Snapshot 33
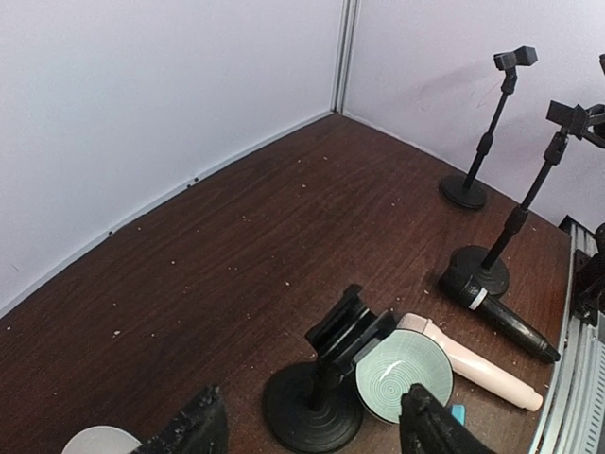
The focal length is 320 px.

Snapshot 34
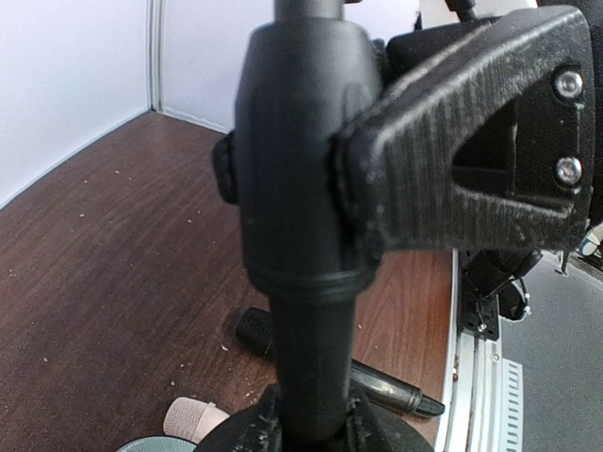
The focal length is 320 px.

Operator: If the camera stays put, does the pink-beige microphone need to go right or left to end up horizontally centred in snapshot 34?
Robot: right
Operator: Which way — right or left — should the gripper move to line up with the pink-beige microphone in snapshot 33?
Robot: right
